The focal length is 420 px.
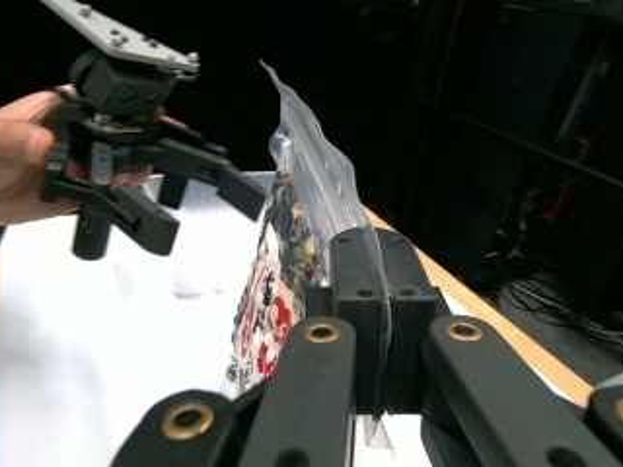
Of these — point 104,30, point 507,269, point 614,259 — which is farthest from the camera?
point 507,269

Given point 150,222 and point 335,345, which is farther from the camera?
point 150,222

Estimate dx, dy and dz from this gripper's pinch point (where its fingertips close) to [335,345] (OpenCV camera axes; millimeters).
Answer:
(-11, 11, -46)

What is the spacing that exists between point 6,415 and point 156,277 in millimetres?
198

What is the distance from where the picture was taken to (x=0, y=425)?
1.047 ft

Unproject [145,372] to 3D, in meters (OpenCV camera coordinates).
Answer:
(-0.146, 0.123, 0.380)

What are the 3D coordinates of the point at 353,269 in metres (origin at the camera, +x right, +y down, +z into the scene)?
(0.009, 0.008, 0.089)

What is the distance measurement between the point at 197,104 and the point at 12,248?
2.605ft

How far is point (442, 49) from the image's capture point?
141.1cm

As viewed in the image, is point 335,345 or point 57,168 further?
point 57,168

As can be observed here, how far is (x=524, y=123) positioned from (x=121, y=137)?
5.164 ft

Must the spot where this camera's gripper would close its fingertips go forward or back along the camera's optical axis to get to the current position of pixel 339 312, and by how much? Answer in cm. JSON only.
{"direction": "back", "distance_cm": 3.4}

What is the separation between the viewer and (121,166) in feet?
0.87

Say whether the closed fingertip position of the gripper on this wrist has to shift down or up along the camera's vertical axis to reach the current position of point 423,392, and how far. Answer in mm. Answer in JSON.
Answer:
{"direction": "down", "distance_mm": 24}

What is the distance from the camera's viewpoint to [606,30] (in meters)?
1.55

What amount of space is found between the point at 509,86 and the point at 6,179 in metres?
1.64

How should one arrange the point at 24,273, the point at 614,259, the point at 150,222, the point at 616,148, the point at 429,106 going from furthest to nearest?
1. the point at 616,148
2. the point at 614,259
3. the point at 429,106
4. the point at 24,273
5. the point at 150,222

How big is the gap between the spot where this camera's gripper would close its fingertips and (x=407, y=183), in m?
1.58

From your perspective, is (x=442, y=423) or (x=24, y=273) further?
(x=24, y=273)

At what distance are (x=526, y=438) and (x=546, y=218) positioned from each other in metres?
2.27

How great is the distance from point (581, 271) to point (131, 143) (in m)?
1.99

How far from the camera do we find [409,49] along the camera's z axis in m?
1.41

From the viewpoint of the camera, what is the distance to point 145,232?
0.22 metres

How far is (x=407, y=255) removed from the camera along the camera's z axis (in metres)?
0.10

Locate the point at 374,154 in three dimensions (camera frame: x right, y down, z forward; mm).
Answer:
(245, -303, 1617)

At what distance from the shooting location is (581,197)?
1.87 metres

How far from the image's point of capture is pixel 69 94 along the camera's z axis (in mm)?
273
